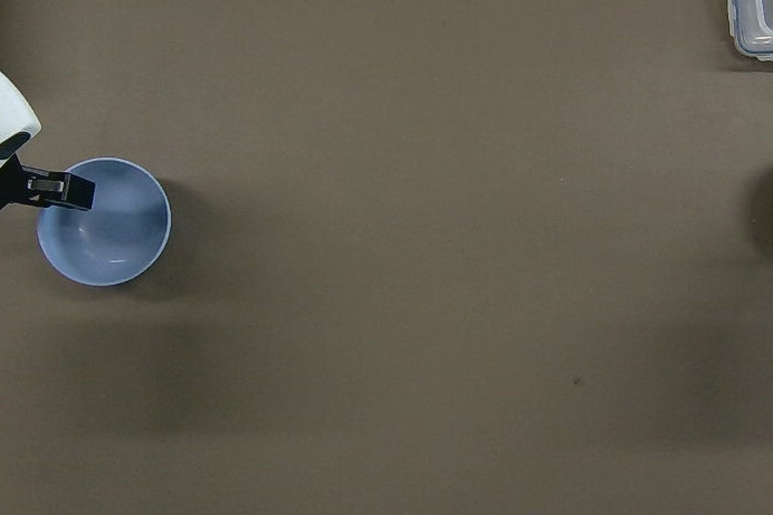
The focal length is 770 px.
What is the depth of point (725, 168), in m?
0.86
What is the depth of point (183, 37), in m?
0.88
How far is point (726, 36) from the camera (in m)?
0.88
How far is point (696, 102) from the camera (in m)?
0.87
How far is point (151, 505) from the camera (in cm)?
81.7
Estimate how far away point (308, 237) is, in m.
0.85
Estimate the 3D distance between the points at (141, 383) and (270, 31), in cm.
41.8
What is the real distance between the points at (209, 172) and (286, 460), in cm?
32.7
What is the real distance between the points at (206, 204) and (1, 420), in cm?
31.4
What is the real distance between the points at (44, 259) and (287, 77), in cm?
33.2
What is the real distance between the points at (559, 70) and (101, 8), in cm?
53.1
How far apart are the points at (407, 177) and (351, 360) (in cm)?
21.1
